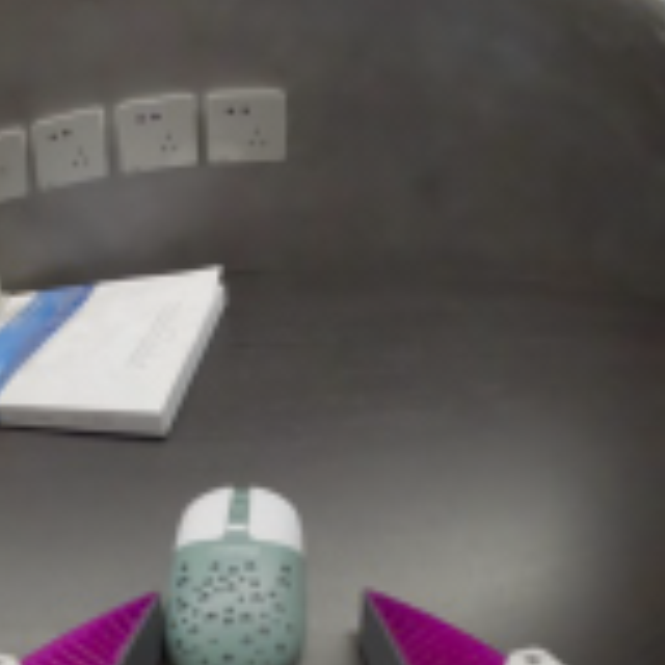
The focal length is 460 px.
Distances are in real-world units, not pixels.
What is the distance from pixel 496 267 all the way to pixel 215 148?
41.6 cm

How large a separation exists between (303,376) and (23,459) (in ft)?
0.727

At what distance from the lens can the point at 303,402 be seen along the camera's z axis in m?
0.330

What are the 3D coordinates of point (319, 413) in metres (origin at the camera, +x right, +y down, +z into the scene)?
(-0.009, 0.057, 0.320)

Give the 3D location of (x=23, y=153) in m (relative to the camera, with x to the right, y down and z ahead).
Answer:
(-0.342, -0.235, 0.413)

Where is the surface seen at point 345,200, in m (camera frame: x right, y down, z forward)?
(0.020, -0.166, 0.552)

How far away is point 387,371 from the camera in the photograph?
0.379m

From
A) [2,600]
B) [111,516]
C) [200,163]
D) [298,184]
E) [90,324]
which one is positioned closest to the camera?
[2,600]

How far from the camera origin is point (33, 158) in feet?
1.385

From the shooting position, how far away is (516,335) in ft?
1.562

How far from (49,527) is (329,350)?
0.269 meters

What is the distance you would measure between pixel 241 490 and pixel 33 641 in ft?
0.436

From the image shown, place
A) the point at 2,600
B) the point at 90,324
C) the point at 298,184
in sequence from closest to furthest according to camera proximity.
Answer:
the point at 2,600
the point at 90,324
the point at 298,184

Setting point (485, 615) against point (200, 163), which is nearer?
point (485, 615)

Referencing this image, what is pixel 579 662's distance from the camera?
151 millimetres

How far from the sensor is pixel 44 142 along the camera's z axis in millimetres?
416

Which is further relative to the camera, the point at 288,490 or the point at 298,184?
the point at 298,184

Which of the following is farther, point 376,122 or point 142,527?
point 376,122

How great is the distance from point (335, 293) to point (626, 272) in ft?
1.894

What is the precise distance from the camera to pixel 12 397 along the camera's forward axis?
10.73 inches

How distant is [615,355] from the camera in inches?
18.39

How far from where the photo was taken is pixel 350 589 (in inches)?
7.50

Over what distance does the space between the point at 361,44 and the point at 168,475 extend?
515 mm
